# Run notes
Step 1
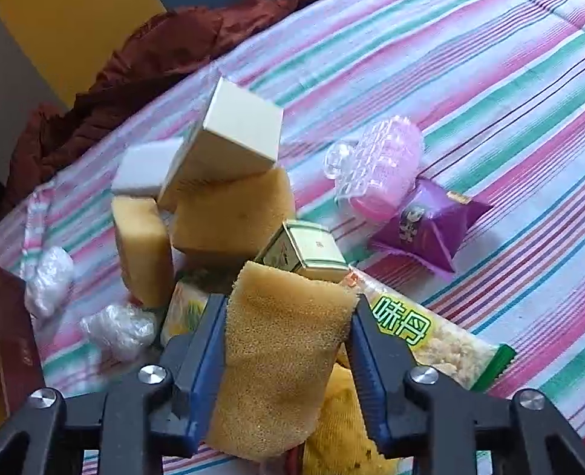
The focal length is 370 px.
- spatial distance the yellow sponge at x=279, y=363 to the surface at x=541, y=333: 0.15 metres
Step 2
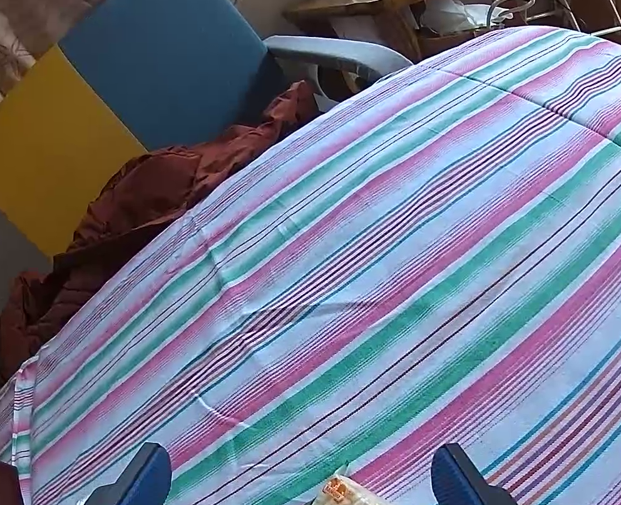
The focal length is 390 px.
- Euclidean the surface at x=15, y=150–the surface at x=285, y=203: 0.82 metres
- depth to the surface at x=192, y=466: 0.21 metres
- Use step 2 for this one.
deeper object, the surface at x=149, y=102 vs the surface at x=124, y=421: the surface at x=149, y=102
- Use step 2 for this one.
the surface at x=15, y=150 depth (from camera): 0.72 metres
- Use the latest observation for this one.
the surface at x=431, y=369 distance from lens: 0.19 metres
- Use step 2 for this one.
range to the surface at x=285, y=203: 0.35 metres
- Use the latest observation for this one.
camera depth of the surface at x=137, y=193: 0.51 metres
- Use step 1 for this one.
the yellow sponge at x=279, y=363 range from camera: 0.11 metres
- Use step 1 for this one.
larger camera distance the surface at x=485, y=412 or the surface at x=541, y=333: the surface at x=541, y=333
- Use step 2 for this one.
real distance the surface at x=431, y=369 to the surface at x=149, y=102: 0.86 metres
